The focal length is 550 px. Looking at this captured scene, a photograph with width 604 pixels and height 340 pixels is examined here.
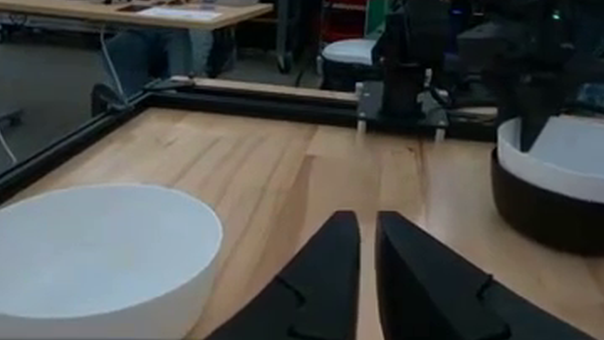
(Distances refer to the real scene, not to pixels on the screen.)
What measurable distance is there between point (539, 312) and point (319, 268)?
3.0 centimetres

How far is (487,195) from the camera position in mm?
582

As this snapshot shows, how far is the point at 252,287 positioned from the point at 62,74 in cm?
425.9

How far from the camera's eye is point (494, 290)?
71mm

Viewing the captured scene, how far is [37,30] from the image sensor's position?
5.005 meters

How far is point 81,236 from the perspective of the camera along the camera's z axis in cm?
41.8

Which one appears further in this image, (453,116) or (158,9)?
(158,9)

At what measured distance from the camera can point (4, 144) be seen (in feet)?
9.567

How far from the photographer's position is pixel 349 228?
96 mm

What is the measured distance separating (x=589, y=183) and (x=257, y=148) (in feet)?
1.220

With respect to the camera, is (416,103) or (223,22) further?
(223,22)

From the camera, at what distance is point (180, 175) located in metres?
0.586

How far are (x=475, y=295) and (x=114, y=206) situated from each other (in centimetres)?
38.2

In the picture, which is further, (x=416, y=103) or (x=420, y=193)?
(x=416, y=103)

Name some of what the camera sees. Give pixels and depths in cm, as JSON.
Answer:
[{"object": "black bowl", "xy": [574, 213], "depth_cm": 45.5}]

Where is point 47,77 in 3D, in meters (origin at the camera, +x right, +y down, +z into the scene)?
(-1.879, -0.687, 4.071)

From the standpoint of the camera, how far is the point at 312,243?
88 mm

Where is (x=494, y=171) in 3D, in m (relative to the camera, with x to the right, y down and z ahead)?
(0.189, 0.002, 0.526)
